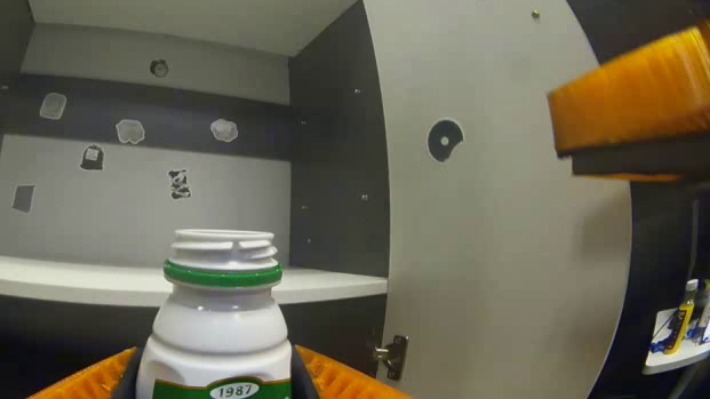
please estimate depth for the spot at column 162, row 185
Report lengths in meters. 0.504 meters
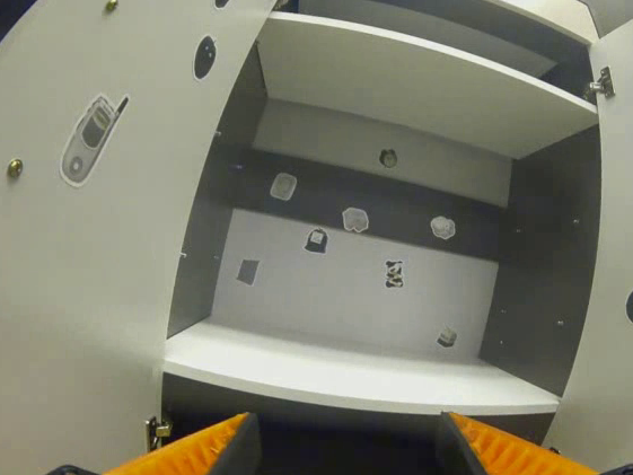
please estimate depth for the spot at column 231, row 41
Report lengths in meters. 0.290 meters
